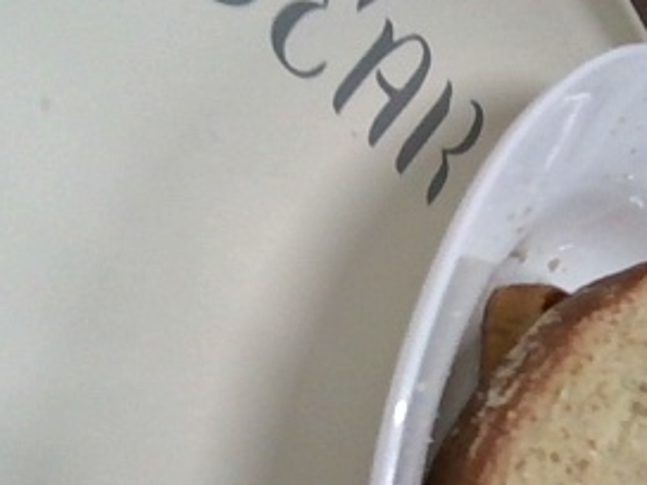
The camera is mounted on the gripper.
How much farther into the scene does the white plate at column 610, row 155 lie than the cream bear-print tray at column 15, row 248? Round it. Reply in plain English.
Something like 0.07 m.
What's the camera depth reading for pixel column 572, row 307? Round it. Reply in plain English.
Estimated at 0.17 m.
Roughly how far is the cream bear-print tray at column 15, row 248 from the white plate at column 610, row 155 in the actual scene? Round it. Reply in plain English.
0.13 m or so.
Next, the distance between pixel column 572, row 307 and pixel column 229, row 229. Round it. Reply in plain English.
Close to 0.07 m.
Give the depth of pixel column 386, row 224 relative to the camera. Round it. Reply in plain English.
The depth is 0.20 m.
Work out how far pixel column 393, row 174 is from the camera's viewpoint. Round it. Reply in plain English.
Somewhere near 0.20 m.
